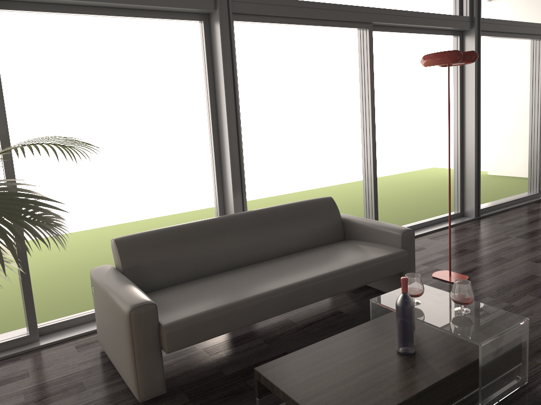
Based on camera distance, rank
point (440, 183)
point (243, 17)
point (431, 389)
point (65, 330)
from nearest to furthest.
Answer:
point (431, 389)
point (65, 330)
point (243, 17)
point (440, 183)

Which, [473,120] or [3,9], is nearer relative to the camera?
[3,9]

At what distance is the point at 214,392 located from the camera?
8.01 ft

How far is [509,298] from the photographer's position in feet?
11.0

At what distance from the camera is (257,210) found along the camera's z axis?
11.4ft

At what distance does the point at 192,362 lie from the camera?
9.07 feet

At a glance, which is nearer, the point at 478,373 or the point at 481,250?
the point at 478,373

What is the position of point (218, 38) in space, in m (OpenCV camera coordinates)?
(-0.40, -1.12, 3.60)

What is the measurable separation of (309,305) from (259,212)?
30.8 inches

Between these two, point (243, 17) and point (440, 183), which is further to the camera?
point (440, 183)

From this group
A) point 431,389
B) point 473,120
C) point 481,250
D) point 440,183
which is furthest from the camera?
point 440,183

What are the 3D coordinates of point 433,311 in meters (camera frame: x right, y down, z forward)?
(0.85, 0.66, 2.43)

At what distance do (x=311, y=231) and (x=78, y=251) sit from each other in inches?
121

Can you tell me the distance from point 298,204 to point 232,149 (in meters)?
0.68

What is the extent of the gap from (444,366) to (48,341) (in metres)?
2.47

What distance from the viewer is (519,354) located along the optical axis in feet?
7.44

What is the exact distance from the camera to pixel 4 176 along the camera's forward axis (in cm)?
299

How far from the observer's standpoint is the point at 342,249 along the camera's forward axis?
3408 mm

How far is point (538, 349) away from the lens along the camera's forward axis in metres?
2.66

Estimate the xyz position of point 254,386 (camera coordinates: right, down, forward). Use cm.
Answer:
(-9, 107, 247)

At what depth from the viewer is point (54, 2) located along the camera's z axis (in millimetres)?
3041

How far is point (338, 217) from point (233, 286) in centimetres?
132

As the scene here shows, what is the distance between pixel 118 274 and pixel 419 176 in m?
7.53
